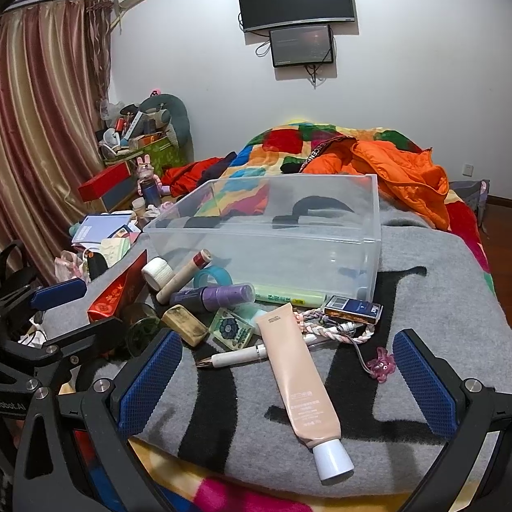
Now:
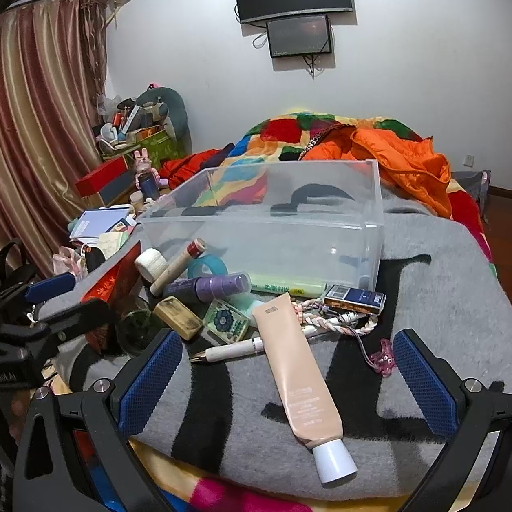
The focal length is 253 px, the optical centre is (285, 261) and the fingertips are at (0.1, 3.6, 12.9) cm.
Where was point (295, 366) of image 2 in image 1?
[296, 370]
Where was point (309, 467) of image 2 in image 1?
[309, 465]
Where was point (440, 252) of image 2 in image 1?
[435, 264]
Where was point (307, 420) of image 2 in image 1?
[307, 421]
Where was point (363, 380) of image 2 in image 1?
[360, 385]
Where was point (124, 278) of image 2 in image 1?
[131, 286]
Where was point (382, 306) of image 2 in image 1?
[379, 316]
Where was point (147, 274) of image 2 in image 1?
[153, 282]
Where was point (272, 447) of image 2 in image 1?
[274, 447]
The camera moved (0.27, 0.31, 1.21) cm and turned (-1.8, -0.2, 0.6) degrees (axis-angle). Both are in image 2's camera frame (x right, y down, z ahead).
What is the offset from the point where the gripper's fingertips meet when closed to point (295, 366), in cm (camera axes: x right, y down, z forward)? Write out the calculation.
Match in image 1: (296, 370)
Lens distortion: small
Without the rotation = (296, 370) rotated by (1.8, 0.2, -0.6) degrees = (298, 361)
Shift in y = 361 - 366 = -5 px, too small to triangulate
Depth by eye: about 15.6 cm
Right of the camera: about 0.6 cm
Down from the camera: about 6.9 cm
Offset = (right, down, depth) - fingertips = (0.6, 6.9, 15.6) - (0.1, 3.6, 12.9) = (0.5, 3.3, 2.7) cm
If I closed now, would that point be between the fingertips? no
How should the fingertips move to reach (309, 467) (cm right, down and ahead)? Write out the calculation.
Match in image 1: (309, 465)
Lens distortion: noticeable, but triangulation still works here
Without the rotation = (309, 465) rotated by (1.8, 0.2, -0.6) degrees = (311, 452)
Shift in y = 452 - 467 = -15 px
Pixels from centre = 452 - 261 = 191 px
Depth = (focal length * move down - pixels from centre * move ahead) / shift = (253 * 0.31 - 191 * 1.21) / (-15) = (78.43 - 231.11) / (-15) = -152.68 / (-15) = 10.2 cm
Right of the camera: about 1.3 cm
Down from the camera: about 11.1 cm
Offset = (right, down, depth) - fingertips = (1.3, 11.1, 10.2) - (0.1, 3.6, 12.9) = (1.2, 7.5, -2.7) cm
If I closed now, would that point be between the fingertips? no
